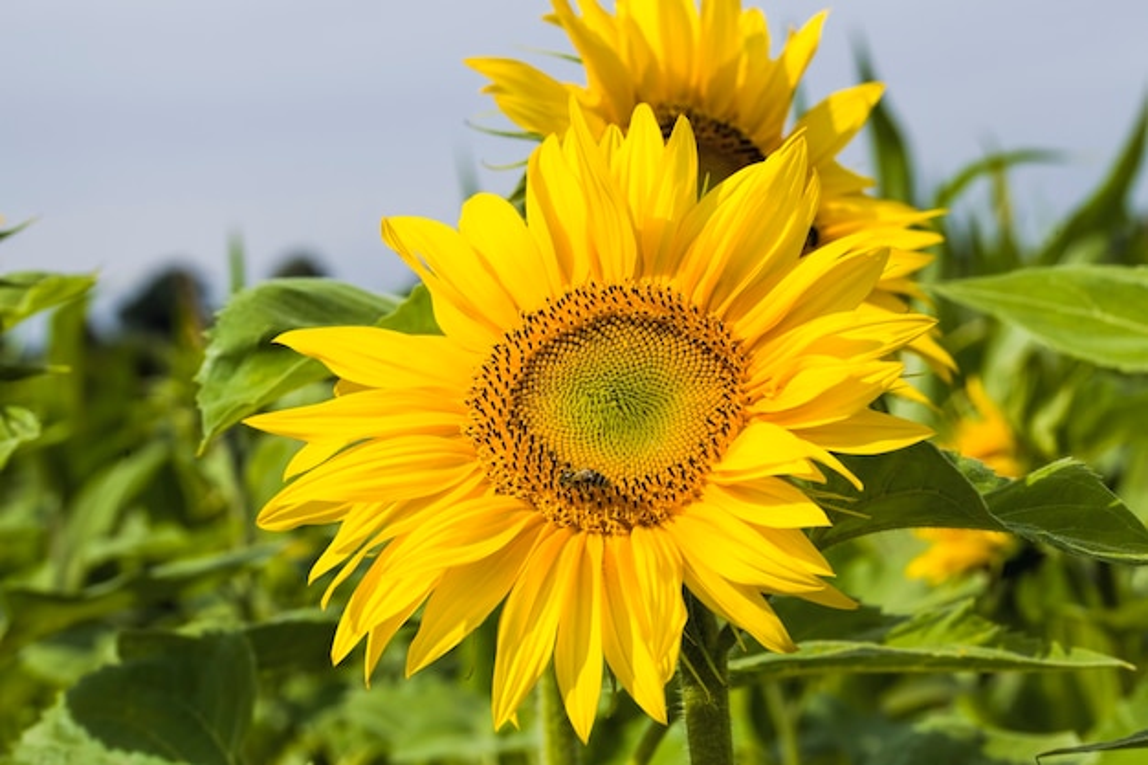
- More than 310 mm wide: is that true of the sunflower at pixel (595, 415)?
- no
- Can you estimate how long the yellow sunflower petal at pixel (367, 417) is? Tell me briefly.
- My estimate is 61 mm.
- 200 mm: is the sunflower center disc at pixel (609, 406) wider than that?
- no
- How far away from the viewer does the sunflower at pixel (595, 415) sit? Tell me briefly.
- 660 mm.
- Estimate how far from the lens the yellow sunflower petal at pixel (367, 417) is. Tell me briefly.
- Close to 645 mm.
